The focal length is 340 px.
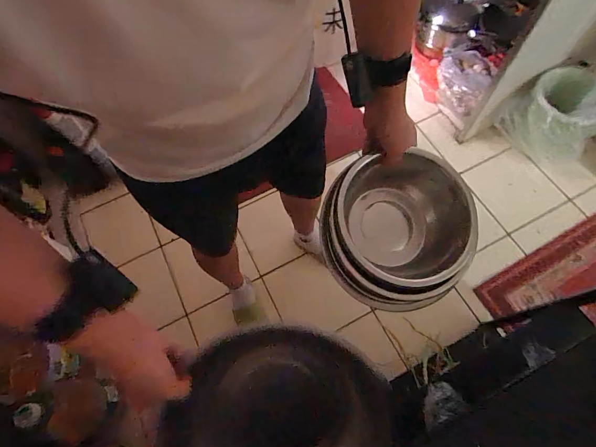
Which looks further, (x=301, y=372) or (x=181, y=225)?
(x=181, y=225)

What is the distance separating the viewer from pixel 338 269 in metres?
0.594

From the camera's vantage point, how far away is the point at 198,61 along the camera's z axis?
0.250 m

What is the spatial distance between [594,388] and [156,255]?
1.337 metres

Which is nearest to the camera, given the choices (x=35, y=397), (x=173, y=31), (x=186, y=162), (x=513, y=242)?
(x=173, y=31)

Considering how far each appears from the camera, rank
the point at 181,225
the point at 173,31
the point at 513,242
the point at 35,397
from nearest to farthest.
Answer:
the point at 173,31 → the point at 181,225 → the point at 35,397 → the point at 513,242

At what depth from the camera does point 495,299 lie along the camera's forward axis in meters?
1.290

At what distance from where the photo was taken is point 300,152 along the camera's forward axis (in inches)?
29.83

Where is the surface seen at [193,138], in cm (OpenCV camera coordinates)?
(-12.0, -9.7, 39.0)

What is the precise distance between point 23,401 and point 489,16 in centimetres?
196.4

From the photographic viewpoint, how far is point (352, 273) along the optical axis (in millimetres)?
558

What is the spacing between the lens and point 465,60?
4.923 ft

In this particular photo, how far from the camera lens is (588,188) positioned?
144.3 cm

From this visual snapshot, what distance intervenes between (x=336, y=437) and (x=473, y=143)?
1.323 m

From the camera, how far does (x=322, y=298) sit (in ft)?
4.483

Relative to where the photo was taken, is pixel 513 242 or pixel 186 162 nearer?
pixel 186 162

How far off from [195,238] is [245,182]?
0.163 meters

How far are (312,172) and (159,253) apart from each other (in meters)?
0.838

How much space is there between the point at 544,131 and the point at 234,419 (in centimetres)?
145.2

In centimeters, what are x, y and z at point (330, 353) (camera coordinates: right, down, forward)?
(5.5, 22.4, 58.7)

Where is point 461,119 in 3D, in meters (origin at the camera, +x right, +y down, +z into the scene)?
(0.697, -0.440, 1.452)

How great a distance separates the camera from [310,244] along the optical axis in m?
1.227

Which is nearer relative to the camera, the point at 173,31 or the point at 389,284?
the point at 173,31
